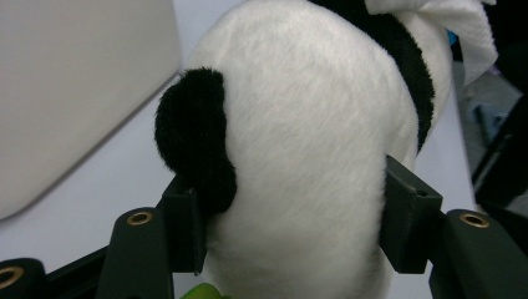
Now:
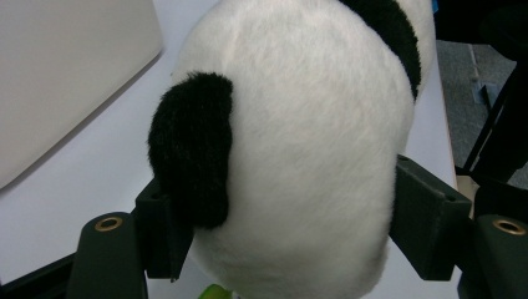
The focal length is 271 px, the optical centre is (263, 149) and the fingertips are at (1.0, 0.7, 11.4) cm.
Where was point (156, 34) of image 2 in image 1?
[175, 55]
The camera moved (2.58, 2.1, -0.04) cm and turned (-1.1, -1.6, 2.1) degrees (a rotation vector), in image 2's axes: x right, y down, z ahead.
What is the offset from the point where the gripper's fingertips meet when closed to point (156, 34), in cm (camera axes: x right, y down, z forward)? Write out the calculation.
Same point in image 1: (175, 55)
Lens distortion: small
Without the rotation = (175, 55) rotated by (1.1, 1.6, -2.1) degrees = (179, 53)
Parallax in x = 179 - 156 = 23 px
Pixels from centre = 179 - 263 = -84 px
Depth = (focal length * move right - pixels from centre * move ahead) / parallax = (271 * 2.58 - (-84) * (-0.04)) / 23 = (699.18 - 3.36) / 23 = 695.82 / 23 = 30.3 cm
Right of the camera ≈ -12.1 cm
Down from the camera ≈ -13.0 cm
Offset = (right, down, depth) - fingertips = (-12.1, -13.0, 30.3) - (1.0, 0.7, 11.4) = (-13.1, -13.7, 18.9) cm
Between the fingers? no
